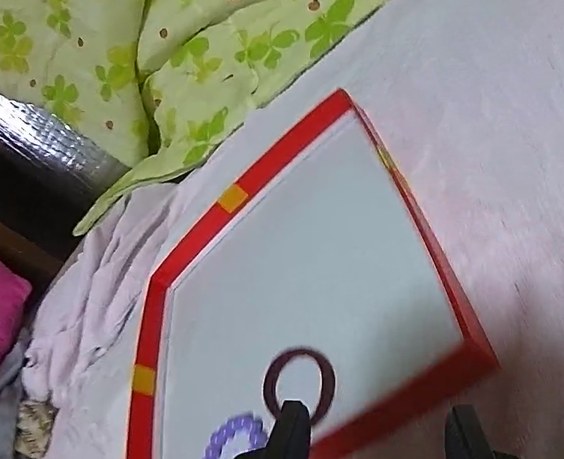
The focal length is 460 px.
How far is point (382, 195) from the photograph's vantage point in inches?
11.19

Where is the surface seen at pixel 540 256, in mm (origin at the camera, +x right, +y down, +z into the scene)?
(114, 10, 182)

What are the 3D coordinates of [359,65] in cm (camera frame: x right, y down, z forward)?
(7.4, -17.2, 45.6)

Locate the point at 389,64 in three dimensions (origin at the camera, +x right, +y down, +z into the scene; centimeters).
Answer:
(9.4, -15.8, 40.6)

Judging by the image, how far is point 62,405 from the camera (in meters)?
0.687

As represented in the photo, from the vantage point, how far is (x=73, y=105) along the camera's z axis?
35.49 inches

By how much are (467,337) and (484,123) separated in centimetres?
15.7

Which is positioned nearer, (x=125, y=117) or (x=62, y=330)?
(x=62, y=330)

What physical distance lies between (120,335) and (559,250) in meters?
0.585

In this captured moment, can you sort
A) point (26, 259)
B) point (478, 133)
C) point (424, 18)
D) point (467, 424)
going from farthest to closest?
1. point (26, 259)
2. point (424, 18)
3. point (478, 133)
4. point (467, 424)

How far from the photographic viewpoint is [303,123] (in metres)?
0.380

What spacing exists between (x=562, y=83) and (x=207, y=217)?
12.43 inches

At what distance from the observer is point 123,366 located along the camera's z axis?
495 mm

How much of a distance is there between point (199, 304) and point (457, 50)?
0.988ft

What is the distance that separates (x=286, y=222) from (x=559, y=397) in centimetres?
24.5

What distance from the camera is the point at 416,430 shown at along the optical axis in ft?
0.583

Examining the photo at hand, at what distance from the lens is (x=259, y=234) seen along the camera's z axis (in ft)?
1.231

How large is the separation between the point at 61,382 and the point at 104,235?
282 mm

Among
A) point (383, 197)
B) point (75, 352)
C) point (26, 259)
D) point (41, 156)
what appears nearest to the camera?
point (383, 197)

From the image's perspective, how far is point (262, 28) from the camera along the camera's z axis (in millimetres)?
702

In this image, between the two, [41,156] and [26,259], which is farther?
[41,156]

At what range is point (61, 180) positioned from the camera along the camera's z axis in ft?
3.631

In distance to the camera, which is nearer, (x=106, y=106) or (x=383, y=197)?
(x=383, y=197)
